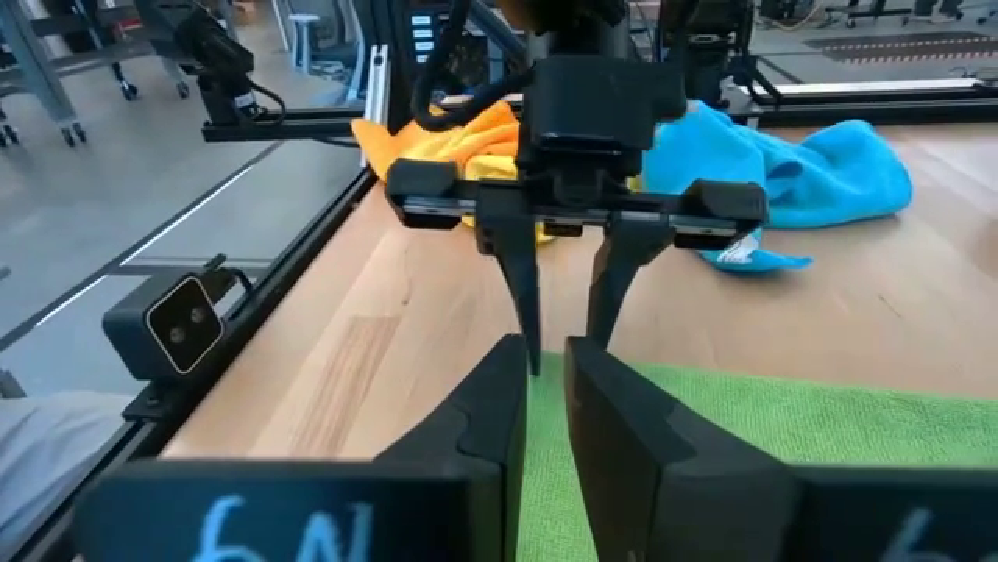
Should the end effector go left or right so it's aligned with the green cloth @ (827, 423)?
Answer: right
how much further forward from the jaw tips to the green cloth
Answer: About 10.5 centimetres, forward only.
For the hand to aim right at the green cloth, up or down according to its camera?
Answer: The gripper should go down.
